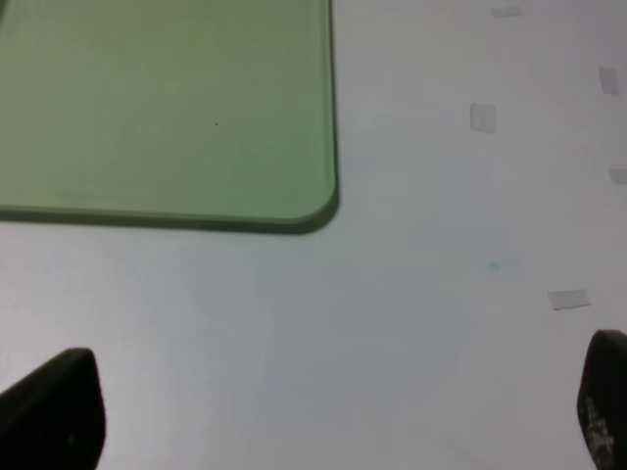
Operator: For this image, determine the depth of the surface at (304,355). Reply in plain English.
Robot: 14.0 inches.
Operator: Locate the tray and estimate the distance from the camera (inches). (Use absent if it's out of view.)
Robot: (167,97), 17.5 inches
